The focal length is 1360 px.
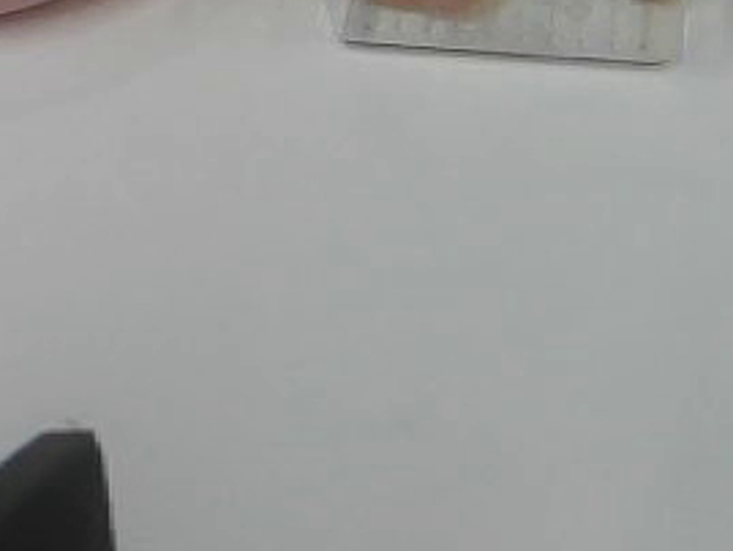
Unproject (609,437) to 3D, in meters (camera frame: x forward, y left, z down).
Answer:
(0.378, -0.067, 0.045)

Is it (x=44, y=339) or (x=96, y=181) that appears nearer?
(x=44, y=339)

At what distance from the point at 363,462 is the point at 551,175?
0.373 feet

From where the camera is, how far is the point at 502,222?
424 mm

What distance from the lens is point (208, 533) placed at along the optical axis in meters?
0.377

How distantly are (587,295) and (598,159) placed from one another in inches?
2.11

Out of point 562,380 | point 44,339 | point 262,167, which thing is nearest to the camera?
point 562,380

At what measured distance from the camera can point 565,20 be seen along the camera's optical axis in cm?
44.7

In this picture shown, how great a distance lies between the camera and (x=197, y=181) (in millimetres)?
446

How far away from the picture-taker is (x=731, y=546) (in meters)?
0.357

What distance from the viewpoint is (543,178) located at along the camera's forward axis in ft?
1.419

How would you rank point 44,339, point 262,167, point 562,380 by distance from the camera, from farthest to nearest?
point 262,167
point 44,339
point 562,380

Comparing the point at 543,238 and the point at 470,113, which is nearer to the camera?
the point at 543,238

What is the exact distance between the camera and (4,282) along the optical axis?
0.431 meters

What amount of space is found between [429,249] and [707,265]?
0.279 ft

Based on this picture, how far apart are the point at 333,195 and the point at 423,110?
4.5cm

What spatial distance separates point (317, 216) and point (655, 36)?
0.423 feet

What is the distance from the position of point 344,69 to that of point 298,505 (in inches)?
6.34

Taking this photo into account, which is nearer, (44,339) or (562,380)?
(562,380)

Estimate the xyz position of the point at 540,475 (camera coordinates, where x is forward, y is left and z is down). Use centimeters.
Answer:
(37.4, -4.8, 5.4)

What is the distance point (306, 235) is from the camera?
1.409 ft

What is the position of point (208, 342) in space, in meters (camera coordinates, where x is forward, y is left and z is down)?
(0.410, 0.046, 0.019)

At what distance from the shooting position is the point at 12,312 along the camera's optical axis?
42.4cm
